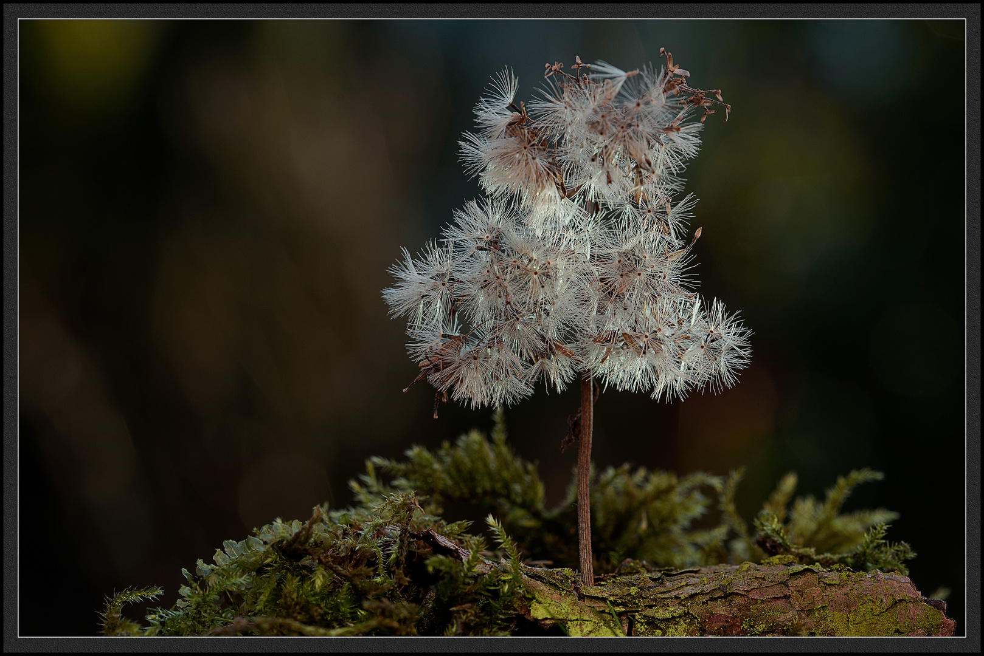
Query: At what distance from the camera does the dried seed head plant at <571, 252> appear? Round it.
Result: 8 centimeters
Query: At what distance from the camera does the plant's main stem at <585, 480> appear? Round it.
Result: 8 centimeters
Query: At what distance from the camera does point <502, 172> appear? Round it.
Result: 8 centimeters
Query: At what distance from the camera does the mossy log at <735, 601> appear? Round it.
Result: 8 centimeters
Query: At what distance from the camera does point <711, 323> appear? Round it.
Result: 8 centimeters
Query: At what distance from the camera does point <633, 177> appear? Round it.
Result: 8 centimeters
